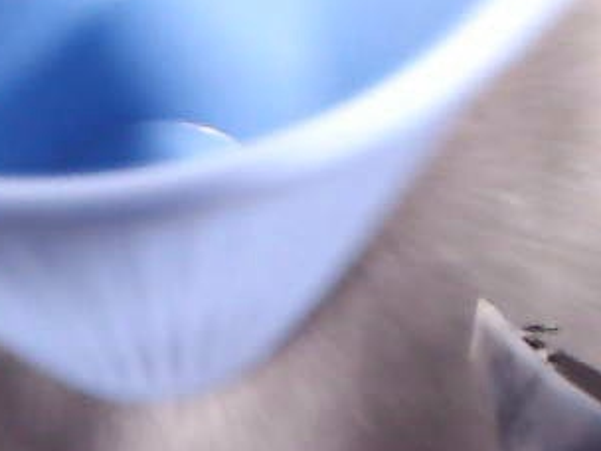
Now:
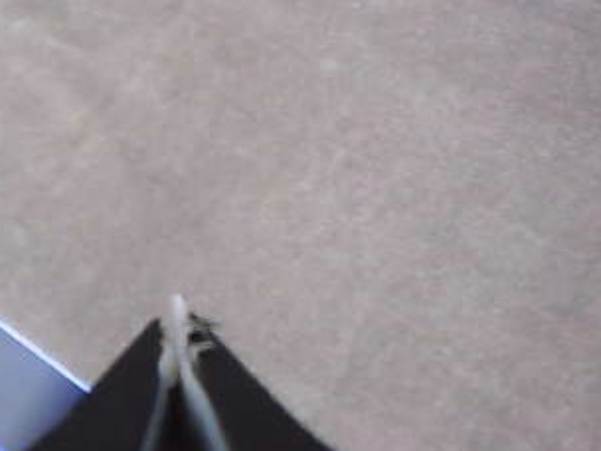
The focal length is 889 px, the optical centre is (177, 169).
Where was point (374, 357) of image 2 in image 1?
out of view
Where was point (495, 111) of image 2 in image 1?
out of view
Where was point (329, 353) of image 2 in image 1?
out of view
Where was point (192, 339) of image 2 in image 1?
on the gripper
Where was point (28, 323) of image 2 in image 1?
out of view
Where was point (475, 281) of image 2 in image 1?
out of view
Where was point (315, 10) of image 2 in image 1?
out of view
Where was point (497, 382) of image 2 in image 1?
out of view
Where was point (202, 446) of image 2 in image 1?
on the gripper
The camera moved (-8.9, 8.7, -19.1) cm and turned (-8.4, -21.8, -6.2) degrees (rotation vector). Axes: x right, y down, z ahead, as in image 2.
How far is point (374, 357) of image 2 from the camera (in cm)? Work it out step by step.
Same point in image 1: out of view, so can't triangulate
Depth ≈ 31.7 cm
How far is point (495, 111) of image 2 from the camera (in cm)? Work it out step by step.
Same point in image 1: out of view, so can't triangulate
Depth ≈ 33.2 cm
